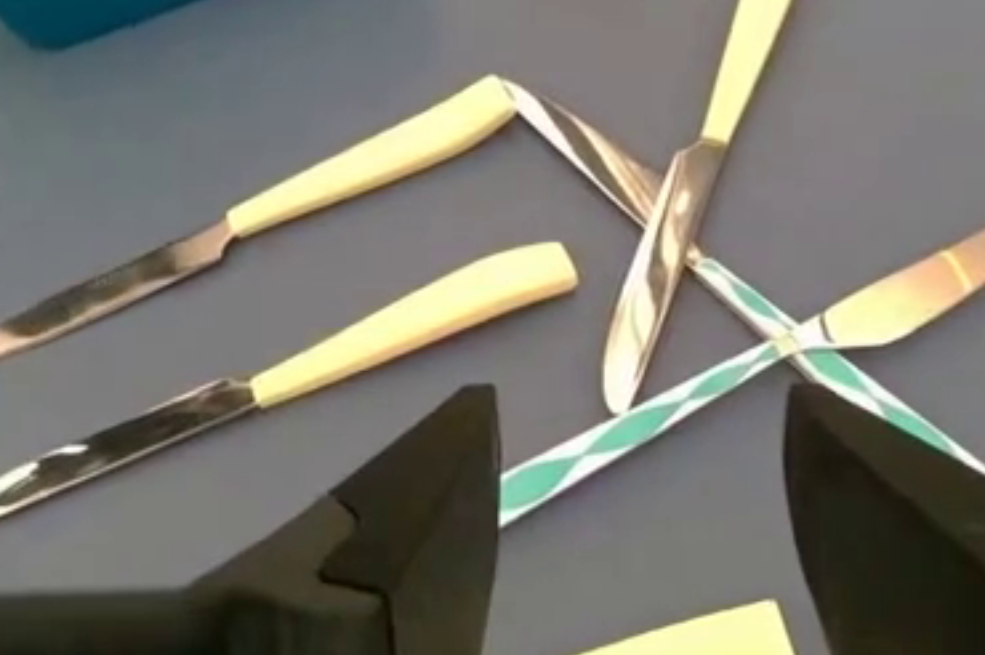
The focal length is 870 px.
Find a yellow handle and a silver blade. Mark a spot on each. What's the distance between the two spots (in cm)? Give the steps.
Yellow handle: at (520, 278), depth ≈ 28.1 cm
Silver blade: at (219, 400), depth ≈ 27.6 cm
Gap across the image ≈ 10.3 cm
Depth gap = 28.1 − 27.6 = 0.5 cm
Straight-line distance = √(gap across the image² + depth gap²) = √(10.3² + 0.5²) = 10.3 cm
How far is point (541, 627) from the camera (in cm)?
23.8
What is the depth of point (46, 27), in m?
0.35
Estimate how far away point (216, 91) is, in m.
0.35
